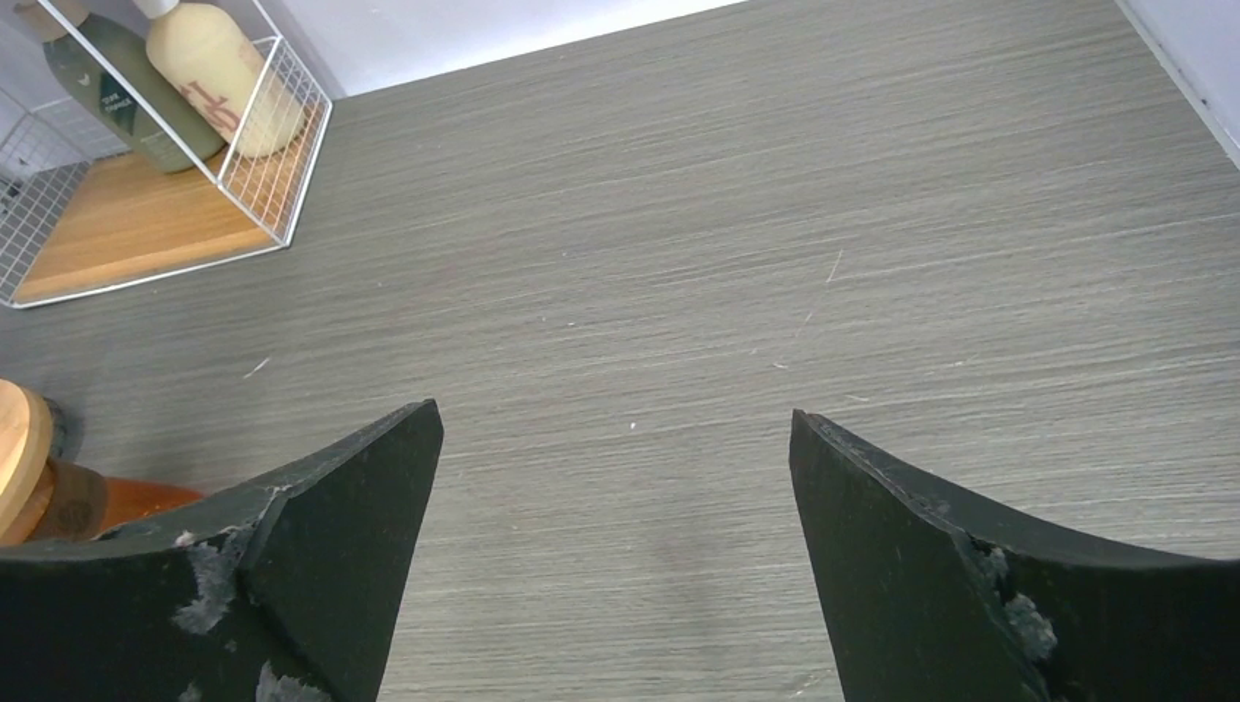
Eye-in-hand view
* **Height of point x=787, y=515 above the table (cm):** 0.0
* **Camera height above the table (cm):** 34.6
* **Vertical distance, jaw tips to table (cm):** 21.4
